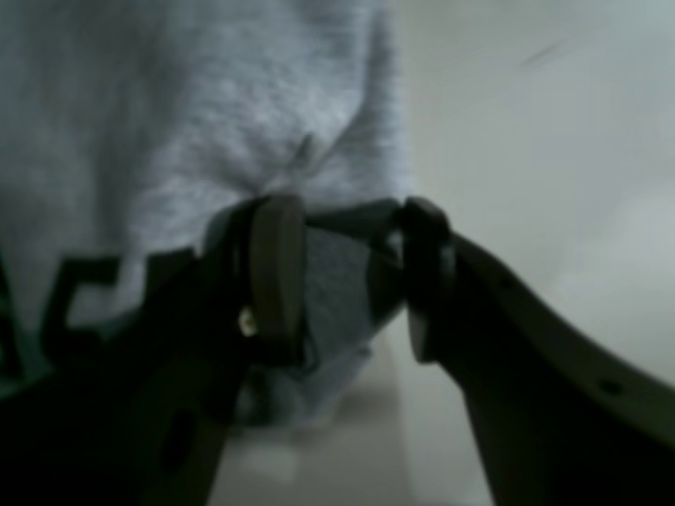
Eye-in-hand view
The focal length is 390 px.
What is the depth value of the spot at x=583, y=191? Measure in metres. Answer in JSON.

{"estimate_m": 0.119}

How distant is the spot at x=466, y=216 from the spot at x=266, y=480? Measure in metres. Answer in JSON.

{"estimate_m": 0.122}

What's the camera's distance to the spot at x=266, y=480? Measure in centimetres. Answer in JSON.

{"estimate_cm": 14.7}

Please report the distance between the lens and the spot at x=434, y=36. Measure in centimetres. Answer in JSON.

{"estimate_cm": 12.3}

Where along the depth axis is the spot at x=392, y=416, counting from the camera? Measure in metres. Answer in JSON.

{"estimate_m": 0.137}

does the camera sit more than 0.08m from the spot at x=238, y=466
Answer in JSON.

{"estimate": true}

